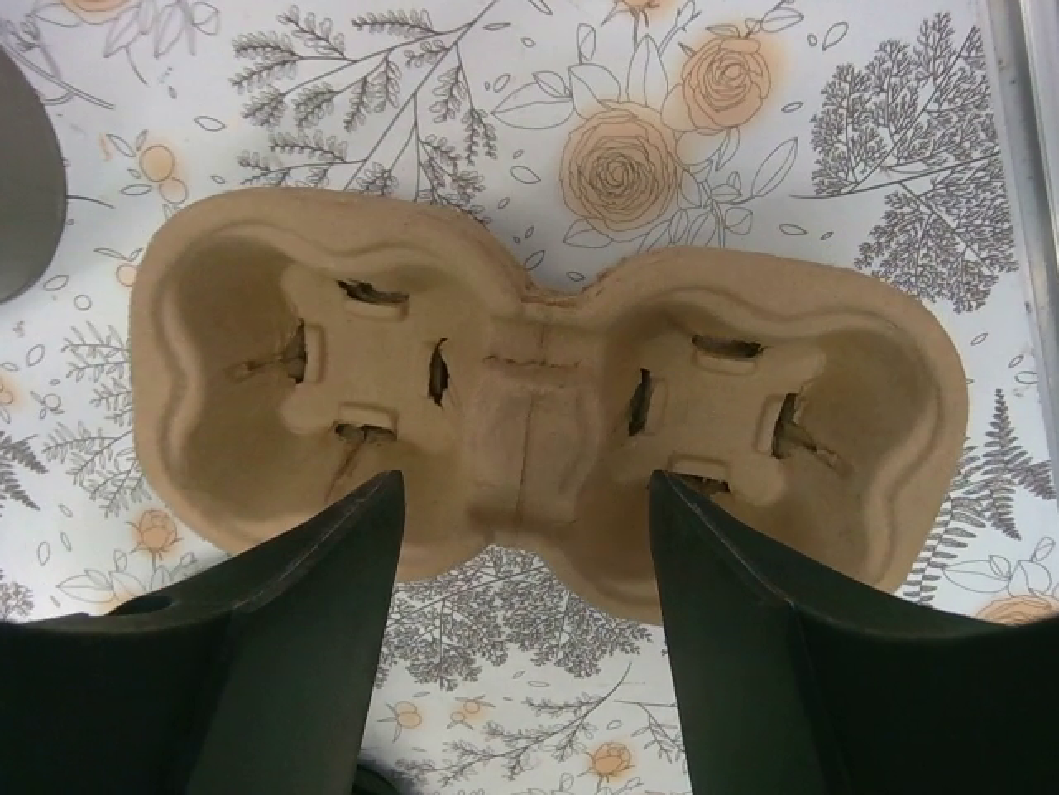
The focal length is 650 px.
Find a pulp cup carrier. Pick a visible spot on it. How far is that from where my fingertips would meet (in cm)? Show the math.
Where the fingertips would meet: at (524, 488), depth: about 14.9 cm
Pulp cup carrier: at (215, 355), depth: about 17.6 cm
Forward = object depth - fingertip depth = 17.6 - 14.9 = 2.7 cm
Right of the fingertips: about -8.4 cm
Down from the fingertips: about -3.3 cm
Total distance = sqrt(forward^2 + right^2 + down^2) = sqrt(2.7^2 + (-8.4)^2 + (-3.3)^2) = 9.4 cm
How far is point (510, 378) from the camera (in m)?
0.168
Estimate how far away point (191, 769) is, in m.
0.063
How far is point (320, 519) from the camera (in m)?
0.111
